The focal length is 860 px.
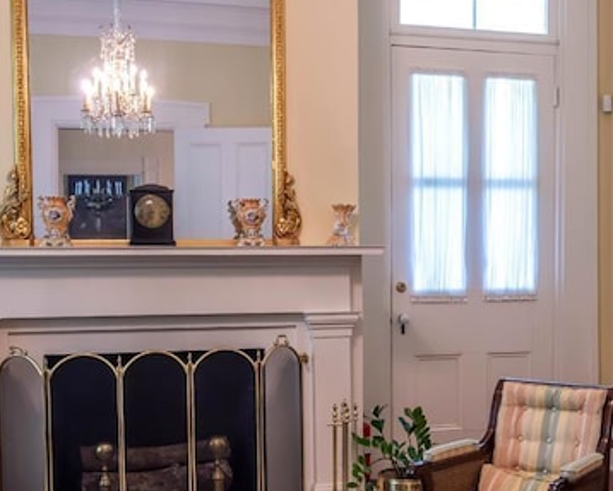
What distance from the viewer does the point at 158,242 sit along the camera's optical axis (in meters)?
4.05

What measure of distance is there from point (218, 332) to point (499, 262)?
6.28 feet

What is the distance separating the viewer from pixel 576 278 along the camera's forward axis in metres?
5.33

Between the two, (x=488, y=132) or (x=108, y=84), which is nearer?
(x=108, y=84)

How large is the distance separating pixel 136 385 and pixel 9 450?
65cm

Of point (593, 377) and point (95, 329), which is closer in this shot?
point (95, 329)

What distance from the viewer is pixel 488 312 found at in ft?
17.0

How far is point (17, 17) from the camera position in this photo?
3.97 meters

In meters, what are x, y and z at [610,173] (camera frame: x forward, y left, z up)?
(5.39, -1.87, 0.44)

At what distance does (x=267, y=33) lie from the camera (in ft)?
14.0

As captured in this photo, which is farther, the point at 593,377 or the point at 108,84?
the point at 593,377

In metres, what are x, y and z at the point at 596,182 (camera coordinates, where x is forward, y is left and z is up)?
(5.37, -1.79, 0.39)

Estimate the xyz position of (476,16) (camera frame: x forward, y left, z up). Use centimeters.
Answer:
(523, -101, 135)

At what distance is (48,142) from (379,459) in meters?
2.36

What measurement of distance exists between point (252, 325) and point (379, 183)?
1.28 metres

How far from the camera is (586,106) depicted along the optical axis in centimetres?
537

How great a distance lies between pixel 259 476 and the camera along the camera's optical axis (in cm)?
407

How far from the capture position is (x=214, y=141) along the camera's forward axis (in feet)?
13.7

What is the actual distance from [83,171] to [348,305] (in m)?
1.41

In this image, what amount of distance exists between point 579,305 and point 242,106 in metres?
2.50

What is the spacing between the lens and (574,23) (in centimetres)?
537
